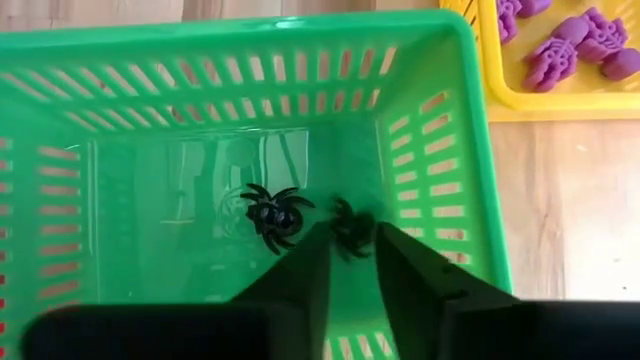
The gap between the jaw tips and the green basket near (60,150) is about 12 centimeters.
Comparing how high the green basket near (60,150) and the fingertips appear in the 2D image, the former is higher.
